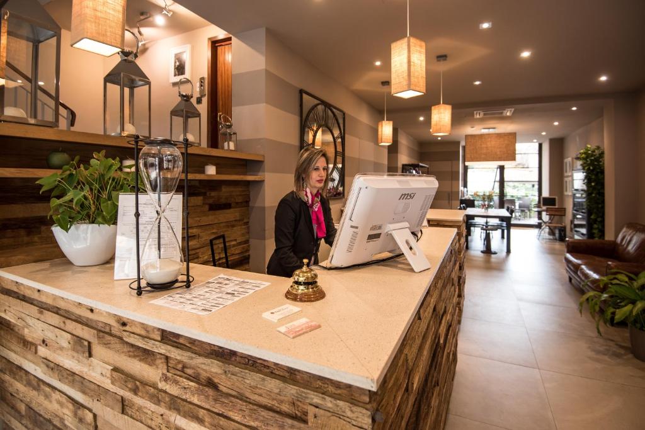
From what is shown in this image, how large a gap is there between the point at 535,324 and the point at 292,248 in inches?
119

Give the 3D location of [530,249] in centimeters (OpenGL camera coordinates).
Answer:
(481, -80, -812)

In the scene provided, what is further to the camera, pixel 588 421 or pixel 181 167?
pixel 588 421

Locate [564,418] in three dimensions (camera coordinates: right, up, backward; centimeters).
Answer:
(153, -129, -221)

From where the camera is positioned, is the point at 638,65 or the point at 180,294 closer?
the point at 180,294

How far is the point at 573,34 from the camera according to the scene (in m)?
3.79

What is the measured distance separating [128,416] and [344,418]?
28.7 inches

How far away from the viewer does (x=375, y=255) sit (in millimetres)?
1914

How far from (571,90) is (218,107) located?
5.72 m

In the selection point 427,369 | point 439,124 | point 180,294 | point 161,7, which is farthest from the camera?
point 439,124

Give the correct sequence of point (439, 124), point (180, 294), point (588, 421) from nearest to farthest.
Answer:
1. point (180, 294)
2. point (588, 421)
3. point (439, 124)

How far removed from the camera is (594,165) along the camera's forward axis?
675 cm

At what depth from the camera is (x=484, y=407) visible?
234cm

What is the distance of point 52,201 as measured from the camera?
127 cm

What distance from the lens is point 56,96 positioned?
6.35ft

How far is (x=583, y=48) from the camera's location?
163 inches

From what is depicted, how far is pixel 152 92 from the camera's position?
487 cm

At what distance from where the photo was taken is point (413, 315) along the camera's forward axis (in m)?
1.01

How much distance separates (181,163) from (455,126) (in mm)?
9405

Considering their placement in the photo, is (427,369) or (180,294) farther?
(427,369)

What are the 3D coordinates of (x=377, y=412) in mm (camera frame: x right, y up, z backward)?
(107, -382, -679)

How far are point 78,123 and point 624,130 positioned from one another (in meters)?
8.78

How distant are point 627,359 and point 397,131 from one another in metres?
7.53
